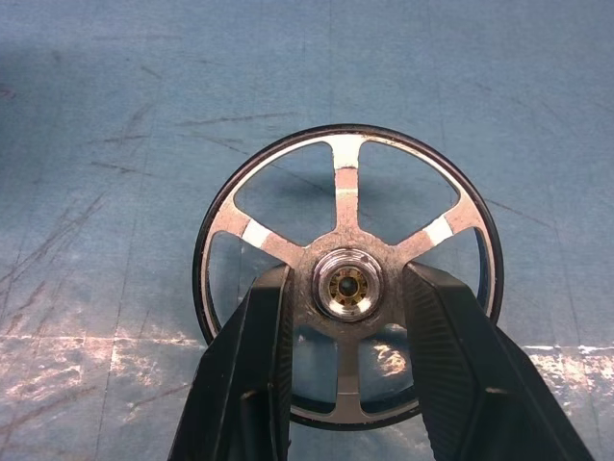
the depth at the black spoked rotor at (347, 206) (cm)? Answer: Relative to the camera, the black spoked rotor at (347, 206) sits at a depth of 10.0 centimetres.
Estimate how far from the lens pixel (421, 76) is. (Unit: cm) Answer: Measured from the camera, pixel (421, 76) is 16.7 centimetres away.
camera to pixel (267, 330) distance pls
(Unit: cm) Answer: The camera is separated from pixel (267, 330) by 6.9 centimetres.
Can you tell if pixel (130, 405) is closer to the camera than pixel (505, 192)? Answer: Yep.
